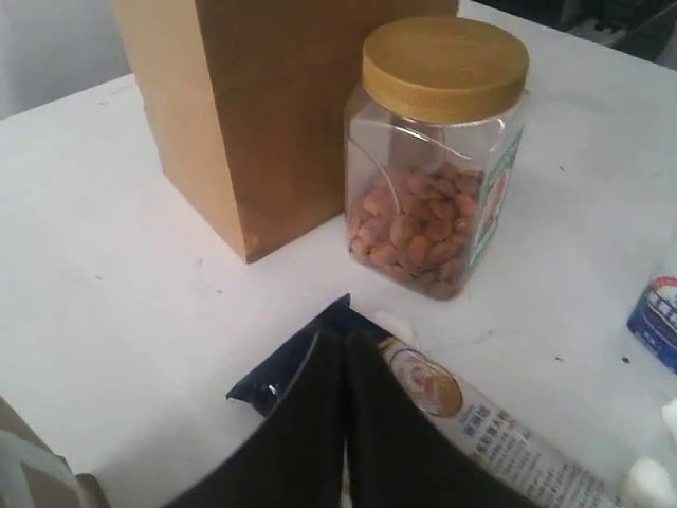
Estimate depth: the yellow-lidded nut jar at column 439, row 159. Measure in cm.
28.9 cm

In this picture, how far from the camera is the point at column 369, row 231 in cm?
35.2 cm

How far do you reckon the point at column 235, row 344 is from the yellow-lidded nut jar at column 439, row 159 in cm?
16.9 cm

